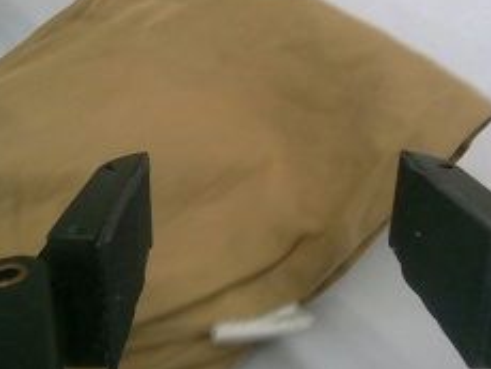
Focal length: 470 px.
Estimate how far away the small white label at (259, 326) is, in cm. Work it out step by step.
True span: about 3.3 cm
Edges: (213, 338), (312, 313)
Span in pixels = sqrt((312 - 213)^2 + (338 - 313)^2) = 102 px
Depth = focal length * true span / span in pixels = 470 * 3.3 / 102 = 15.2 cm
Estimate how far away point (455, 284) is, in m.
0.077
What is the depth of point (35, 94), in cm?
19.2
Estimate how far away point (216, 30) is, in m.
0.193
